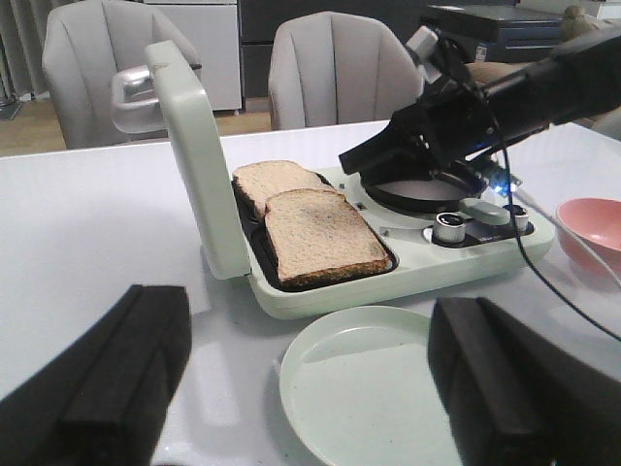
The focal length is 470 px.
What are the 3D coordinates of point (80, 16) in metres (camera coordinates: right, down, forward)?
(-0.729, -0.612, 1.512)

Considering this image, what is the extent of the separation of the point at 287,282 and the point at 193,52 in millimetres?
1390

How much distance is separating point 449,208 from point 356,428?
0.28m

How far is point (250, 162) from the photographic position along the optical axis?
830mm

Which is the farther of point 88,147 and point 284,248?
point 88,147

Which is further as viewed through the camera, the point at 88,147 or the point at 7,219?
the point at 88,147

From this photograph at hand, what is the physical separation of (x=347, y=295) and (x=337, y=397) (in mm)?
94

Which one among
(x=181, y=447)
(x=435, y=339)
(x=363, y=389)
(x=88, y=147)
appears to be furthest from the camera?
(x=88, y=147)

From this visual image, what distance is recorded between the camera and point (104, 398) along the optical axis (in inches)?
2.86

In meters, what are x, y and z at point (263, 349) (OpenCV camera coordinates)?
(-0.045, 0.129, 0.447)

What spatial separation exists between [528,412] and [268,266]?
401mm

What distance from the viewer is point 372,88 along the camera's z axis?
4.803ft

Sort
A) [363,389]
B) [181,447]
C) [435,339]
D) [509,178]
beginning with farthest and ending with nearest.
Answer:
[509,178] > [363,389] > [181,447] > [435,339]

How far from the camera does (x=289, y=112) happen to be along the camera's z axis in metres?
1.37

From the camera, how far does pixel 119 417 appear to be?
2.75 inches

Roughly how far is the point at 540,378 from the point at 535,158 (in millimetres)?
891

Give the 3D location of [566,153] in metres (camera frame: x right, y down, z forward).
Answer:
(0.478, -0.108, 0.900)

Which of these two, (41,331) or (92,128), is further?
(92,128)

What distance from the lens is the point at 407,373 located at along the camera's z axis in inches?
16.56

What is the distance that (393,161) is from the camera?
46.6cm

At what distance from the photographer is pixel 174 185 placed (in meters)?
0.75

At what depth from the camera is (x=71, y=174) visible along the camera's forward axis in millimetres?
775
